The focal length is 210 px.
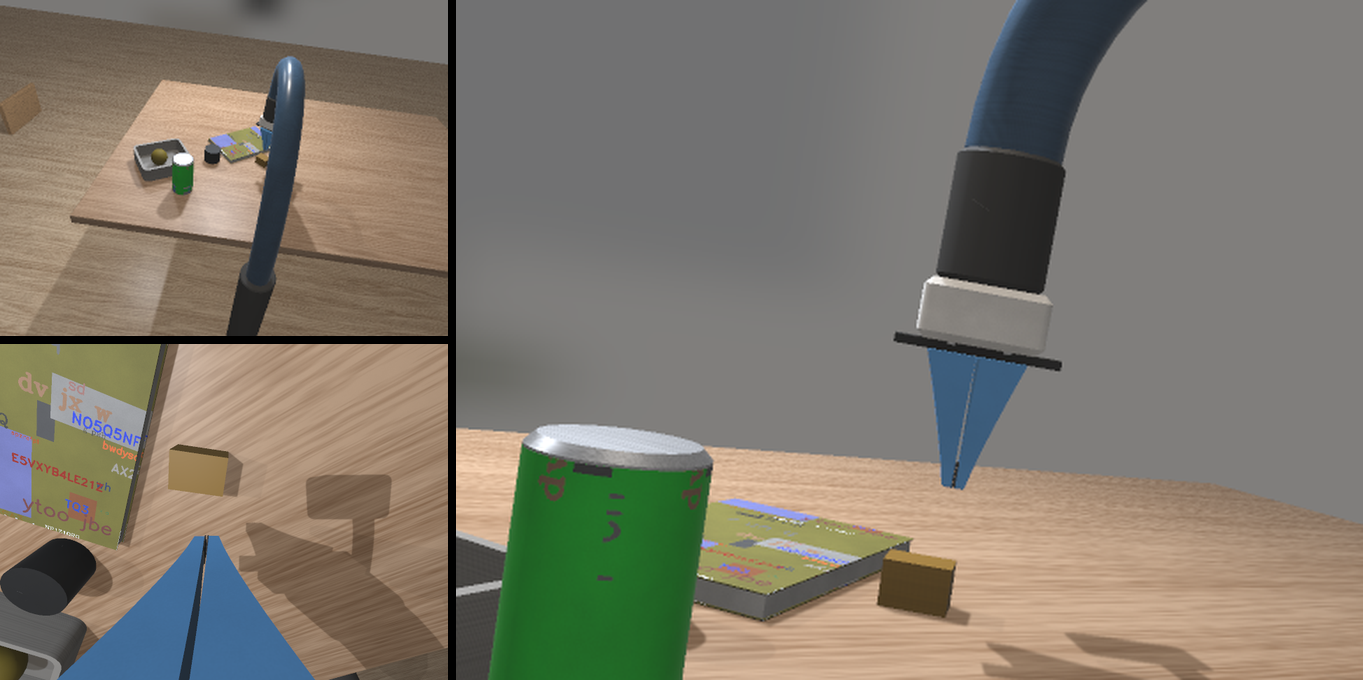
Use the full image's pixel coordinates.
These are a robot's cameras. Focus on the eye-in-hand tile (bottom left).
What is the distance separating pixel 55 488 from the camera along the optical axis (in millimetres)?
184

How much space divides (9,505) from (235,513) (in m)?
0.207

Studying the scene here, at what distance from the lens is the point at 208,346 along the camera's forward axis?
15.3 cm

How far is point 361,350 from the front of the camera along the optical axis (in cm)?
15.2

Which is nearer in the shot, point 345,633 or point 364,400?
point 364,400

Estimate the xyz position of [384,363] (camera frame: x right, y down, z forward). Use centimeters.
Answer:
(11.7, -10.9, 15.5)

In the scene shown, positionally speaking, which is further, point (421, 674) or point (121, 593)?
point (421, 674)

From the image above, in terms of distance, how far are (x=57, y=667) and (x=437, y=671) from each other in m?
2.438

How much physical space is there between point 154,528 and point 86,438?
3.87 inches

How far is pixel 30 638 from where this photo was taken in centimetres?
23.6

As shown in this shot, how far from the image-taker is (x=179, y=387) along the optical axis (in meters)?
0.164

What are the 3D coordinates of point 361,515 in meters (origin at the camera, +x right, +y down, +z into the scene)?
(0.134, 0.004, 0.207)

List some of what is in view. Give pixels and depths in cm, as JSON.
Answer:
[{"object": "block", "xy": [197, 470], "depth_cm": 16.1}, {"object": "book", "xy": [76, 433], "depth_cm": 16.5}, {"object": "tray", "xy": [41, 639], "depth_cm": 24.0}, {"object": "cylinder", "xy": [49, 577], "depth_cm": 18.5}]

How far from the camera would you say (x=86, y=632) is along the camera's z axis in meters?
0.286

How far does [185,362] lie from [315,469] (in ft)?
0.446

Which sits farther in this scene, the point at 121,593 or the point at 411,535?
the point at 121,593

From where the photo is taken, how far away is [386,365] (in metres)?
0.156

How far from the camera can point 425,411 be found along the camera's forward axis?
0.168 meters
